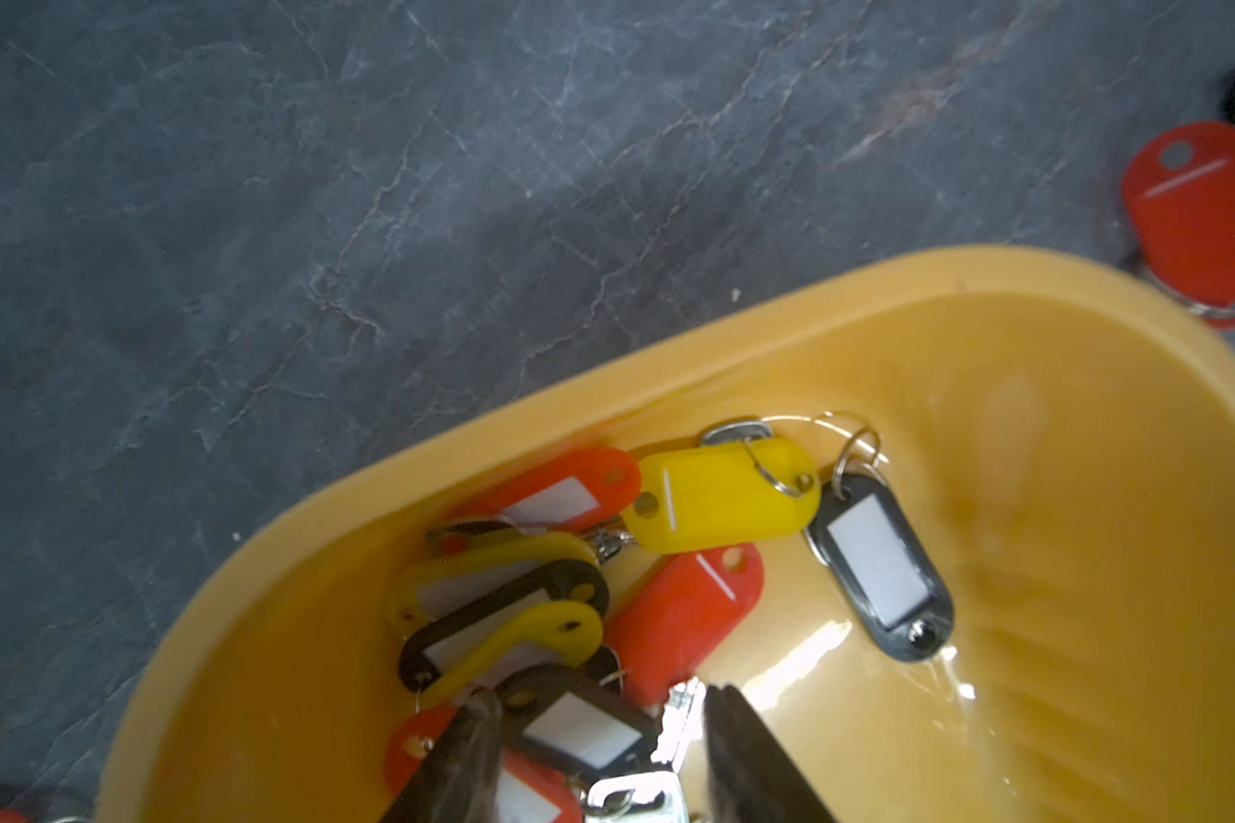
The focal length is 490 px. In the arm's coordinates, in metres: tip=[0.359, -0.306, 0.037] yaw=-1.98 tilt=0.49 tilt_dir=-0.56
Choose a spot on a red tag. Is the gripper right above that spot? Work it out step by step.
Red tag: pixel (701, 594)
Spot straight below the gripper: (597, 680)
Gap right in the image ~ 0.026 m
Gap up in the image ~ 0.013 m
Image right, in the arm's axes = (cos(yaw), sin(yaw)) = (cos(-1.98), sin(-1.98)) = (-0.398, -0.917)
Image up, in the arm's axes = (-sin(yaw), cos(yaw)) = (0.917, -0.398)
Move = gap right * image right + gap up * image up = 0.026 * (-0.398, -0.917) + 0.013 * (0.917, -0.398) = (0.002, -0.029) m
Goal = tip + move = (0.359, -0.306) + (0.002, -0.029) = (0.361, -0.335) m
Distance to move = sqrt(0.002**2 + (-0.029)**2) = 0.029 m
Lined up (within 0.02 m)? 0.029 >= 0.02, so no
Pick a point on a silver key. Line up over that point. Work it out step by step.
Silver key: pixel (637, 813)
Spot straight below the gripper: (597, 680)
Gap right in the image ~ 0.010 m
Gap up in the image ~ -0.033 m
Image right, in the arm's axes = (cos(yaw), sin(yaw)) = (cos(-1.98), sin(-1.98)) = (-0.398, -0.917)
Image up, in the arm's axes = (-sin(yaw), cos(yaw)) = (0.917, -0.398)
Move = gap right * image right + gap up * image up = 0.010 * (-0.398, -0.917) + (-0.033) * (0.917, -0.398) = (-0.034, 0.004) m
Goal = tip + move = (0.359, -0.306) + (-0.034, 0.004) = (0.325, -0.302) m
Distance to move = sqrt((-0.034)**2 + 0.004**2) = 0.034 m
Already lined up (within 0.02 m)? 0.034 >= 0.02, so no
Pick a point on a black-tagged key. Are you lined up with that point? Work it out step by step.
Black-tagged key: pixel (862, 536)
Spot straight below the gripper: (597, 680)
Gap right in the image ~ 0.065 m
Gap up in the image ~ 0.025 m
Image right, in the arm's axes = (cos(yaw), sin(yaw)) = (cos(-1.98), sin(-1.98)) = (-0.398, -0.917)
Image up, in the arm's axes = (-sin(yaw), cos(yaw)) = (0.917, -0.398)
Move = gap right * image right + gap up * image up = 0.065 * (-0.398, -0.917) + 0.025 * (0.917, -0.398) = (-0.003, -0.070) m
Goal = tip + move = (0.359, -0.306) + (-0.003, -0.070) = (0.356, -0.376) m
Distance to move = sqrt((-0.003)**2 + (-0.070)**2) = 0.070 m
Lined up (within 0.02 m)? 0.070 >= 0.02, so no
